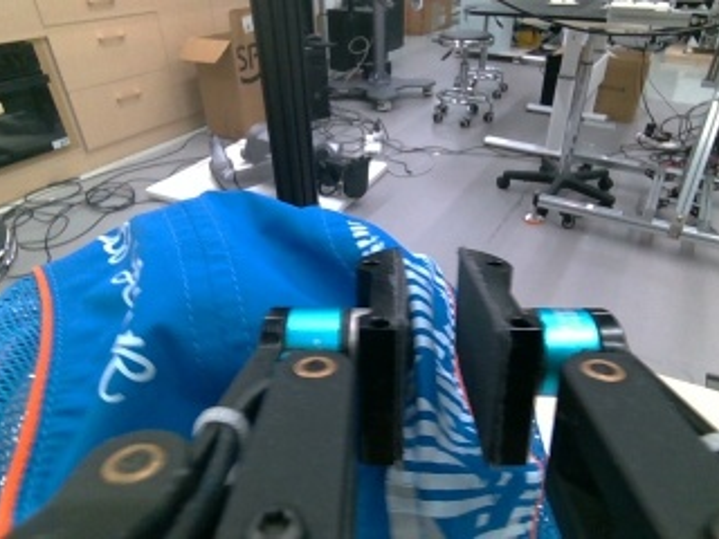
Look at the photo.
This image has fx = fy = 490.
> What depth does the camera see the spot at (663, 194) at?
around 1.95 m
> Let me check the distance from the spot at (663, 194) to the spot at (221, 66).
around 2.17 m
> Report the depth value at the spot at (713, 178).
around 1.82 m
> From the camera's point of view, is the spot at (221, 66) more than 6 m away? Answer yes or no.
no
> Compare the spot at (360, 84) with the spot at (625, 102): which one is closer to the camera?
the spot at (625, 102)
